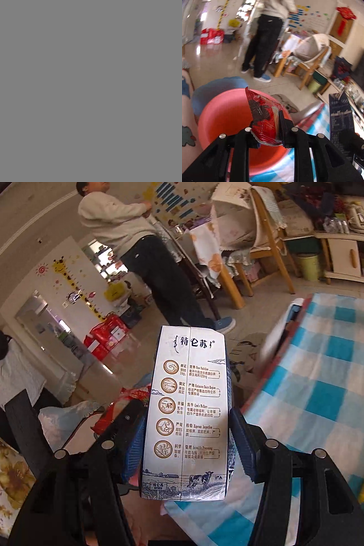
<question>Need depth of pixel (53, 317) from the camera. (in centimeters) Digits only.</question>
<answer>279.6</answer>
<question>So how far away from us is the milk carton at (189, 406) in this picture in centimeters? Digits only.</question>
<answer>10.8</answer>
<question>Need depth of the checked tablecloth at (331, 383) from the camera. (in centimeters) Digits only.</question>
<answer>19.2</answer>
<question>Let me check the distance from the milk carton at (189, 406) to the checked tablecloth at (331, 383). (in centimeters) Digits only.</question>
<answer>24.3</answer>
<question>Tell which is farther away: pixel (320, 359) or pixel (259, 336).</question>
<answer>pixel (259, 336)</answer>
<question>Pixel (219, 443) vs pixel (219, 350): is the first one nearer the camera?</question>
<answer>yep</answer>
<question>Tell me whether pixel (197, 248) is closer to the camera than pixel (215, 351).</question>
<answer>nope</answer>
